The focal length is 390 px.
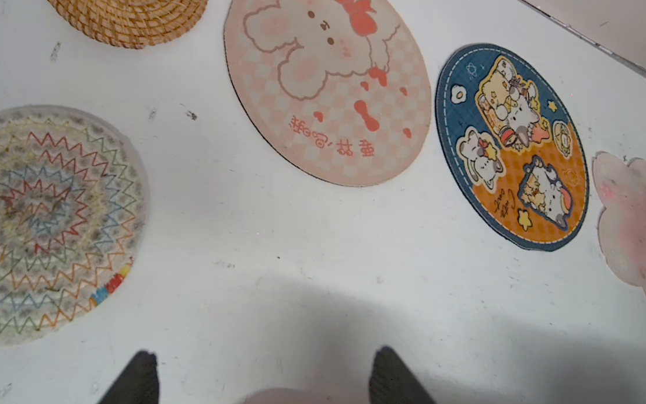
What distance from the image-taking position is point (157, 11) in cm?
22.5

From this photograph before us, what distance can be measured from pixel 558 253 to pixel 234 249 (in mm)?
287

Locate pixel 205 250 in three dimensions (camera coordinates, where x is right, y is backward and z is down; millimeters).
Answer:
(-67, -221, 25)

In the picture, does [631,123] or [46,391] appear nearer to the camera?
[46,391]

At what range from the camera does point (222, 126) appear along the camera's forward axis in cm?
23.9

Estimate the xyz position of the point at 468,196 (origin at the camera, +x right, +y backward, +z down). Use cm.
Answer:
(11.1, -33.4, -0.7)

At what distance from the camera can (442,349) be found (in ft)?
0.957

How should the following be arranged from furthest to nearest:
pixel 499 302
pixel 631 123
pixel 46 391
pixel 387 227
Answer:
pixel 631 123 > pixel 499 302 > pixel 387 227 > pixel 46 391

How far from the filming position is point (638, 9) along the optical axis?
0.499 m

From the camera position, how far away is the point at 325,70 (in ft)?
0.944

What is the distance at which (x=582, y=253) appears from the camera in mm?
392

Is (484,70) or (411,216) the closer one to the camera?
(411,216)

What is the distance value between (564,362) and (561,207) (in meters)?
0.119

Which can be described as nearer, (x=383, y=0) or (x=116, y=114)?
(x=116, y=114)

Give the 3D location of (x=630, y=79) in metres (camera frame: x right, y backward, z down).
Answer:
(0.362, -0.518, -0.142)

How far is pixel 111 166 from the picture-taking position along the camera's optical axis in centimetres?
19.7

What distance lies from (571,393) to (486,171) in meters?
0.160

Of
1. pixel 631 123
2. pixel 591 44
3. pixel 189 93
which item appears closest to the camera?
pixel 189 93

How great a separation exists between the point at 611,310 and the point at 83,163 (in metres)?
0.428

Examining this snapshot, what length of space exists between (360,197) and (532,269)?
0.165 metres

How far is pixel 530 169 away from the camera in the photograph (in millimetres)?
380

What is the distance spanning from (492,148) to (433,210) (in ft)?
0.301

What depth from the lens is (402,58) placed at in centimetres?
33.1
